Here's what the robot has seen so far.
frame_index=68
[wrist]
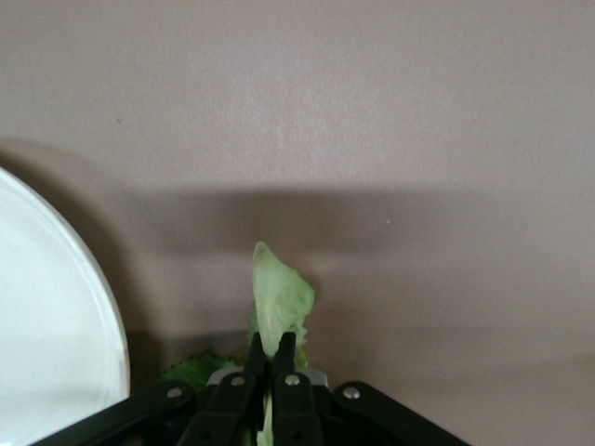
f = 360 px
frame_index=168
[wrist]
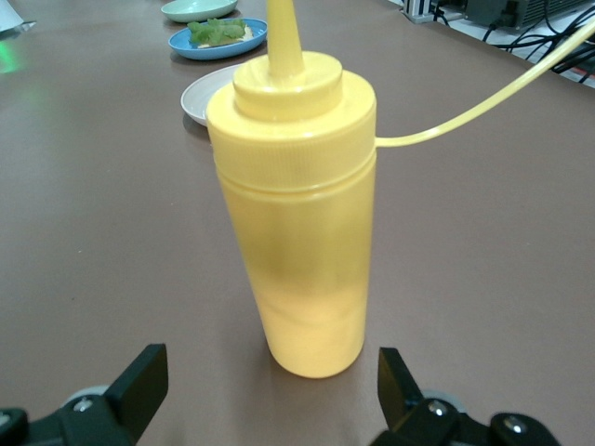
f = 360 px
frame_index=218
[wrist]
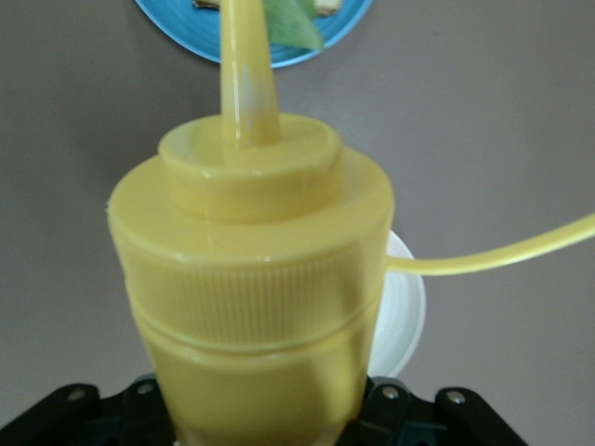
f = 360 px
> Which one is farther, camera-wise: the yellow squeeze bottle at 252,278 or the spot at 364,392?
the spot at 364,392
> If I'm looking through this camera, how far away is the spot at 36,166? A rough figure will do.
288 millimetres
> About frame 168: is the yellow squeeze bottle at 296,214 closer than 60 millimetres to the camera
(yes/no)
no
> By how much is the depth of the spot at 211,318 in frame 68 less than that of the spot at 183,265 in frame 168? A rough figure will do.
125 millimetres
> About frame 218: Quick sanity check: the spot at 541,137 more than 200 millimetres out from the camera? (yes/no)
yes
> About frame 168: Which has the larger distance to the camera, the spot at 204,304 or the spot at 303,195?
the spot at 204,304
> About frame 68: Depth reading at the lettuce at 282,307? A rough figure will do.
151 millimetres
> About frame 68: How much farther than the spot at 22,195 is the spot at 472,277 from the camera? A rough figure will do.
23 millimetres
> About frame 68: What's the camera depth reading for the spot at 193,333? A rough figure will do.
170 millimetres
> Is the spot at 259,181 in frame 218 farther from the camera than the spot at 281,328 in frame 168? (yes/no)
no
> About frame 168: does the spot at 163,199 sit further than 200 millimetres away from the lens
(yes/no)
yes
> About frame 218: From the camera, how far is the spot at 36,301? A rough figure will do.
312 millimetres
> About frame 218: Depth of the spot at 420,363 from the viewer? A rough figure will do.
369 millimetres
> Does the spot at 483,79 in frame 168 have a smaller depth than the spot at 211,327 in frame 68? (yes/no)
no
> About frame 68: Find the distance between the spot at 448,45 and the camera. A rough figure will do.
152 millimetres
